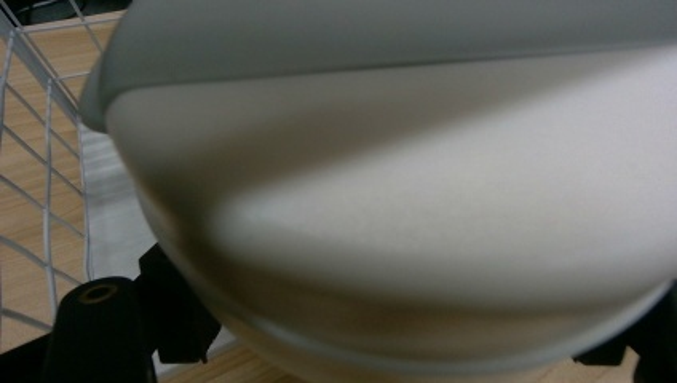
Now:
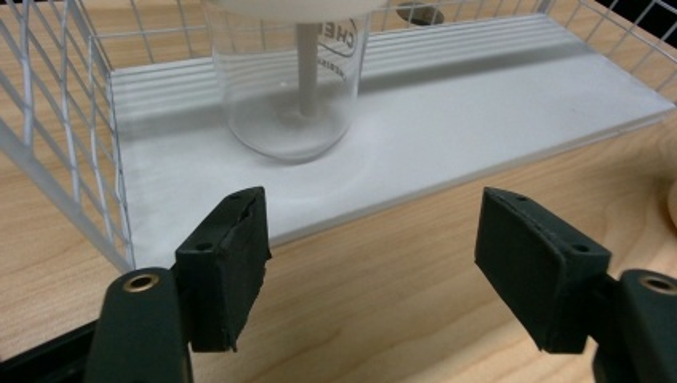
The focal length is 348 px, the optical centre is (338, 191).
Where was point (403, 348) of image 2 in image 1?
out of view
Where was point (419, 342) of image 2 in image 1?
out of view
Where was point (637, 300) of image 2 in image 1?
on the gripper
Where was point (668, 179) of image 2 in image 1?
out of view
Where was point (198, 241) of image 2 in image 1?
on the gripper
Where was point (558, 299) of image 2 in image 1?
on the gripper
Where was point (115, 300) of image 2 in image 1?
on the gripper
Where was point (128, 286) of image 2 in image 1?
on the gripper
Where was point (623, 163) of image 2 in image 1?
out of view
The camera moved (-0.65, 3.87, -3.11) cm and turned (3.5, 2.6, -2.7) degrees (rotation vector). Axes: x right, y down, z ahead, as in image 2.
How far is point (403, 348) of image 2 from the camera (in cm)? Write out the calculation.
Same point in image 1: out of view, so can't triangulate
Estimated depth ≈ 15.6 cm
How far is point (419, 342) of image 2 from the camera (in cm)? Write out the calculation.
Same point in image 1: out of view, so can't triangulate
Estimated depth ≈ 15.8 cm
